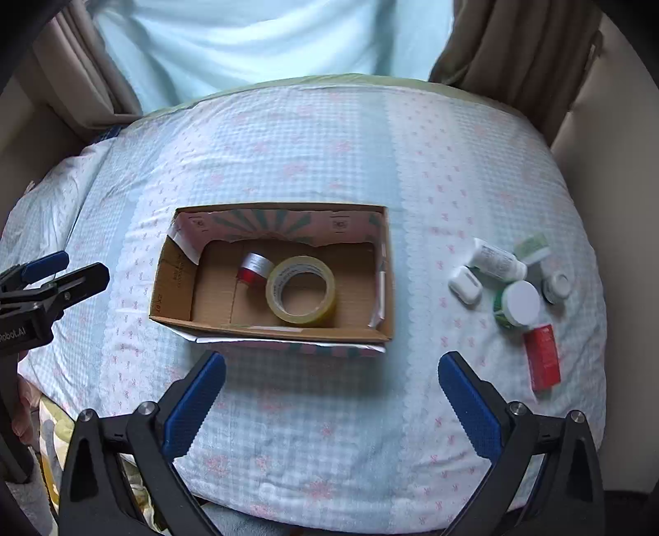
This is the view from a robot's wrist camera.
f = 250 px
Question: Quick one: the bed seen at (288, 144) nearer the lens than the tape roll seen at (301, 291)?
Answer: No.

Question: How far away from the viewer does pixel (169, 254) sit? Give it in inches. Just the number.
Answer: 12.6

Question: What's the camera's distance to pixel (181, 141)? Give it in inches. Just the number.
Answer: 20.5

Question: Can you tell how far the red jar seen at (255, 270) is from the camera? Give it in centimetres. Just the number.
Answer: 34.1

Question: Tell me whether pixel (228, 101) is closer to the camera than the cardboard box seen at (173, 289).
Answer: No.

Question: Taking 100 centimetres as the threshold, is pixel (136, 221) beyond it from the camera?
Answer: No.

